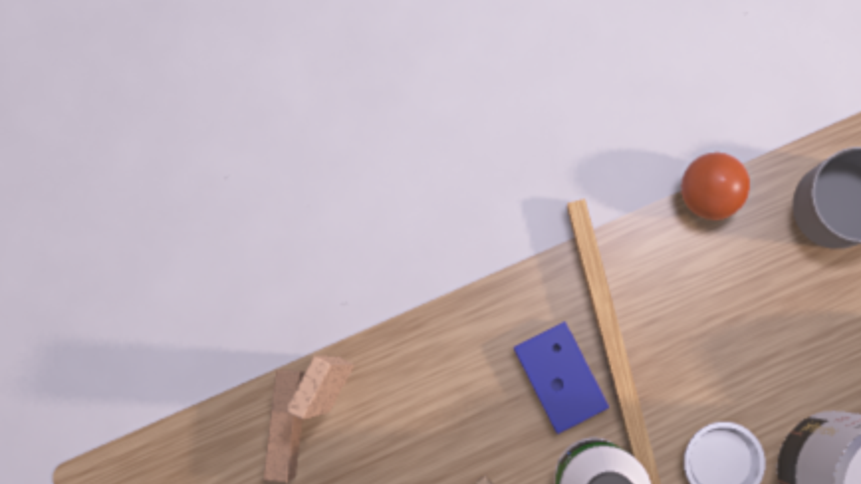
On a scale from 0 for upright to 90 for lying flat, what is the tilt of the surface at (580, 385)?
90°.

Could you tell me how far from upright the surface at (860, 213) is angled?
90°.

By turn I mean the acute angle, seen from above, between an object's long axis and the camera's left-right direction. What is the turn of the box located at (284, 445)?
84°.

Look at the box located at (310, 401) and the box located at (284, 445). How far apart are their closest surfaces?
0.7 cm.

